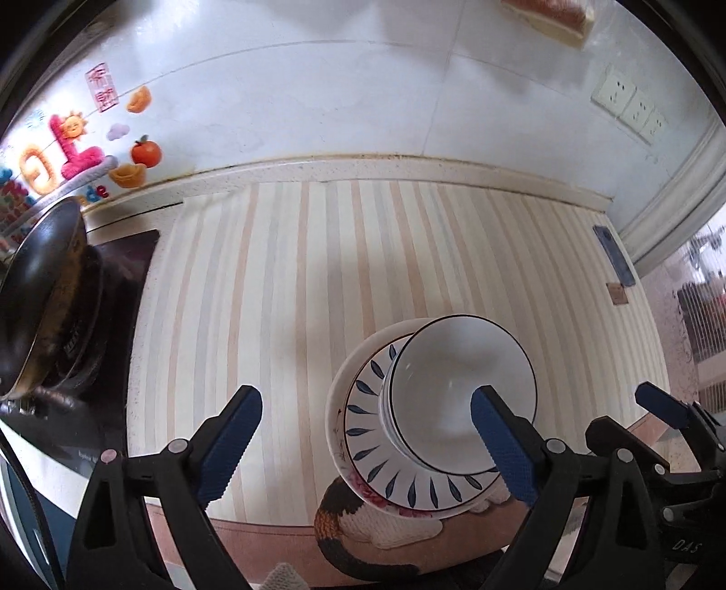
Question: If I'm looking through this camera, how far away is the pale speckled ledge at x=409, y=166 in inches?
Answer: Along the camera's viewing axis, the pale speckled ledge at x=409, y=166 is 15.9 inches out.

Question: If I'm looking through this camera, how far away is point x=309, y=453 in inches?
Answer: Along the camera's viewing axis, point x=309, y=453 is 10.4 inches out.

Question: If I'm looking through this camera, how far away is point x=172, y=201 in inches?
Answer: Along the camera's viewing axis, point x=172, y=201 is 15.4 inches out.

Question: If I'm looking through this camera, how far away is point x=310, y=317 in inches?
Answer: Along the camera's viewing axis, point x=310, y=317 is 12.7 inches out.

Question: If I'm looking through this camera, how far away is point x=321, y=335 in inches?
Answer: Along the camera's viewing axis, point x=321, y=335 is 12.4 inches out.

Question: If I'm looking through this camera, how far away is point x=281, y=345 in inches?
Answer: Along the camera's viewing axis, point x=281, y=345 is 12.1 inches out.

